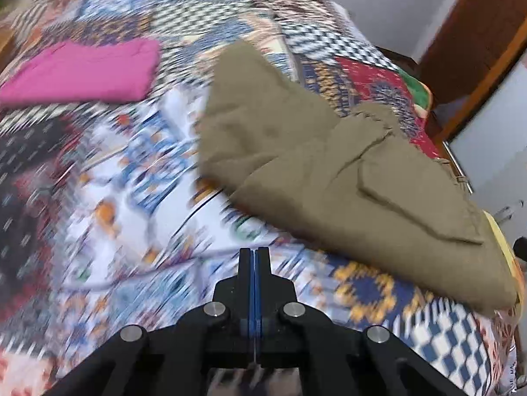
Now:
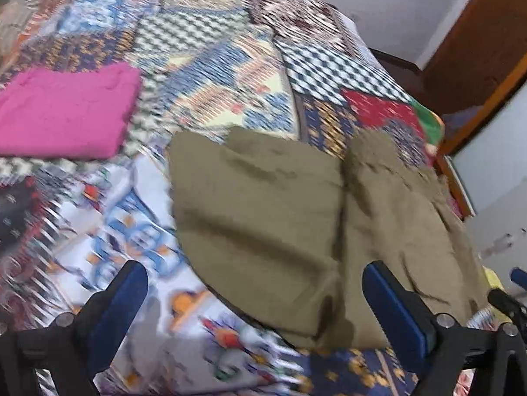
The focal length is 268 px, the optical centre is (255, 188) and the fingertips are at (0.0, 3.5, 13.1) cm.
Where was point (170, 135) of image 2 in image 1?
[190, 80]
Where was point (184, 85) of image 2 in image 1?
[199, 49]
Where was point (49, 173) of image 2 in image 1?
[81, 111]
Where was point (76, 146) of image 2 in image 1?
[106, 92]
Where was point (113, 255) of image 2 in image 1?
[141, 161]
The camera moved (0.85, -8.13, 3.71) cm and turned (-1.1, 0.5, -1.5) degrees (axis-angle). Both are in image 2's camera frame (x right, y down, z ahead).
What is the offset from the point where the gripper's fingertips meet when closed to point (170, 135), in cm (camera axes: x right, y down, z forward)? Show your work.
Same point in image 1: (190, 80)
Lens distortion: too large to triangulate
Depth by eye: about 23.6 cm
Right of the camera: about -7.8 cm
Down from the camera: about -4.9 cm
From the fingertips = (right, down, depth) - fingertips = (-7.8, -4.9, 23.6) - (0.0, 3.5, 13.1) = (-7.8, -8.4, 10.5) cm
Between the fingers? no
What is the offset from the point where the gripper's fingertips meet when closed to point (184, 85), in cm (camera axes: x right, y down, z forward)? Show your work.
Same point in image 1: (199, 49)
Lens distortion: too large to triangulate
Depth by eye: about 28.0 cm
Right of the camera: about -8.1 cm
Down from the camera: about -11.7 cm
From the fingertips = (right, down, depth) - fingertips = (-8.1, -11.7, 28.0) - (0.0, 3.5, 13.1) = (-8.1, -15.2, 14.9) cm
Between the fingers? no
